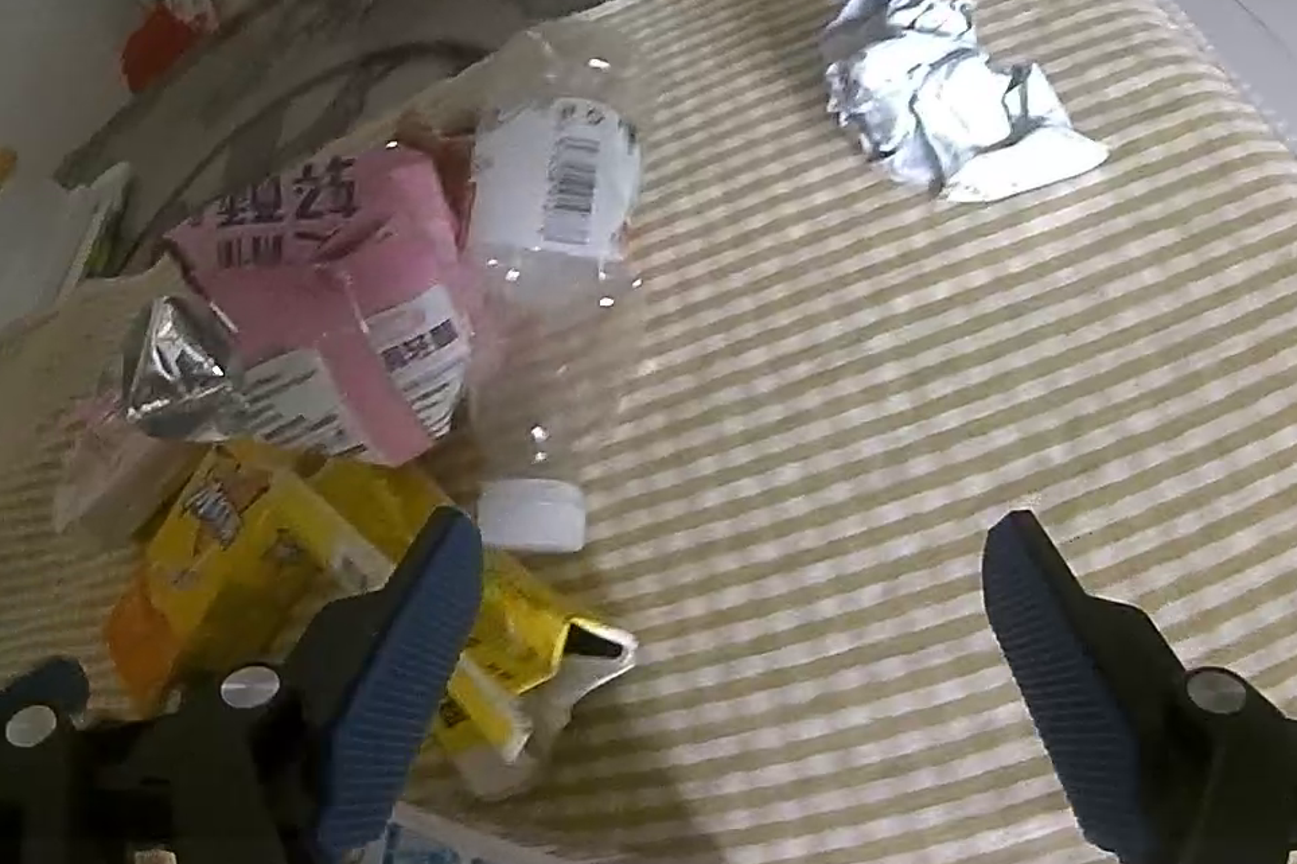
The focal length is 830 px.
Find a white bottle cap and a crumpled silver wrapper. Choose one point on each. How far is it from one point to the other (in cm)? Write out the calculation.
White bottle cap: at (536, 516), depth ≈ 22.2 cm
Crumpled silver wrapper: at (943, 93), depth ≈ 21.8 cm
Difference across the image ≈ 16.3 cm
Depth difference = 22.2 − 21.8 = 0.4 cm
Distance = √(difference across the image² + depth difference²) = √(16.3² + 0.4²) = 16.3 cm
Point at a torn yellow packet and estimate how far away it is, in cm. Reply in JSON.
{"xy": [514, 658], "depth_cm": 20.2}
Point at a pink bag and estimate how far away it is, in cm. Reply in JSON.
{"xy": [339, 294], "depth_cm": 19.0}
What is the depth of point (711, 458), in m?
0.241
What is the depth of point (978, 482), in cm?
20.9
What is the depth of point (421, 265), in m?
0.199
